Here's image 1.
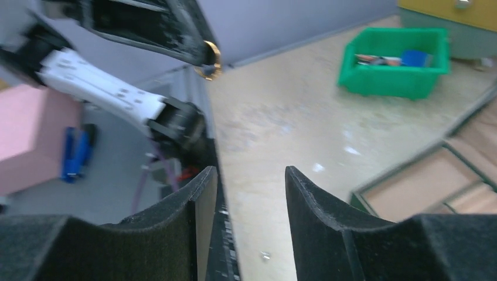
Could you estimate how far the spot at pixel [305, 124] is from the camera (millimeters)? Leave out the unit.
524
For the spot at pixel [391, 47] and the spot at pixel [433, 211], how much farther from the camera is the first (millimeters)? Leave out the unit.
189
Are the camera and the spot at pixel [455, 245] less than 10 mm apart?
No.
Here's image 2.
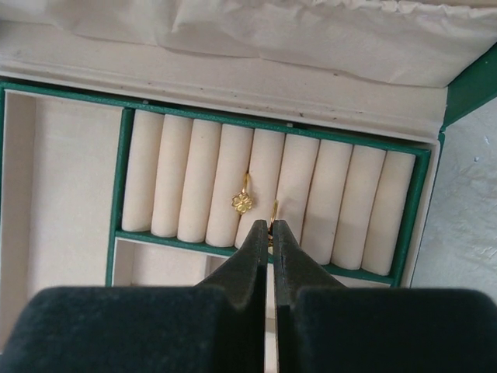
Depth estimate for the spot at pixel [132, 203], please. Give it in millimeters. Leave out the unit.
178
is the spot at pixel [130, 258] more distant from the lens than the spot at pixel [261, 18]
Yes.
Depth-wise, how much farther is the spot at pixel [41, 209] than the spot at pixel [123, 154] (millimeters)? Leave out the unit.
27
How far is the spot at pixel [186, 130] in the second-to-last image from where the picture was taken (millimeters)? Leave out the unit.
420
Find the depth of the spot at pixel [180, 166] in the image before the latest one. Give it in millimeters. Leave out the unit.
519
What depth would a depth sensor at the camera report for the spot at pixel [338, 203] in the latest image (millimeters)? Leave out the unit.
164
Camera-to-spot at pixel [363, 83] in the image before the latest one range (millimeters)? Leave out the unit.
498
